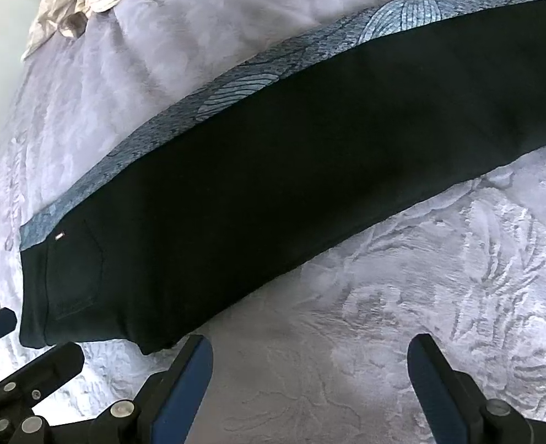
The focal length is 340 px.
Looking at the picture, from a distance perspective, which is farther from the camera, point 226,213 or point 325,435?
point 226,213

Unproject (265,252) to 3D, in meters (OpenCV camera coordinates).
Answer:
(-0.005, 0.021, 0.234)

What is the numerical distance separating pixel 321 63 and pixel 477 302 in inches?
8.25

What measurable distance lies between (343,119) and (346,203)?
2.44 inches

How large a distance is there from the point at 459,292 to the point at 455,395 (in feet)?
0.45

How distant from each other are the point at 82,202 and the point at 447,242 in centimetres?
36.1

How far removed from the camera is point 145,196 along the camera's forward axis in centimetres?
29.9

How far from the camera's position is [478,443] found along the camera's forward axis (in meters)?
0.06

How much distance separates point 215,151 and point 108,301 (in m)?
0.17

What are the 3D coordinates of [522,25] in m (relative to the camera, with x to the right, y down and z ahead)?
(0.186, -0.161, 0.180)

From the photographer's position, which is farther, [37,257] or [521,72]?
[37,257]

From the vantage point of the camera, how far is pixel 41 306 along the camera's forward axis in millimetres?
350

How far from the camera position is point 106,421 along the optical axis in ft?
0.24

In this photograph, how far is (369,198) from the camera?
0.21 metres

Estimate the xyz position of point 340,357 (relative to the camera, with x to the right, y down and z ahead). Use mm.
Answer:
(44, 90, 212)

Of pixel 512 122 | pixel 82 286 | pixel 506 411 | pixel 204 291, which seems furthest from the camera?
pixel 82 286

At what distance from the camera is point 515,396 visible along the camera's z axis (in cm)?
14.9

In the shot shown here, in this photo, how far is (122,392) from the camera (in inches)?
10.46

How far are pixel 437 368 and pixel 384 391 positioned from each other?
0.427 feet

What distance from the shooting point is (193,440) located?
0.22 metres

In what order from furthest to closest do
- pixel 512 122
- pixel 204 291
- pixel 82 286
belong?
pixel 82 286
pixel 204 291
pixel 512 122

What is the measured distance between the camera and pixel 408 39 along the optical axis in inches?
8.68

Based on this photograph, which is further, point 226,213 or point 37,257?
point 37,257
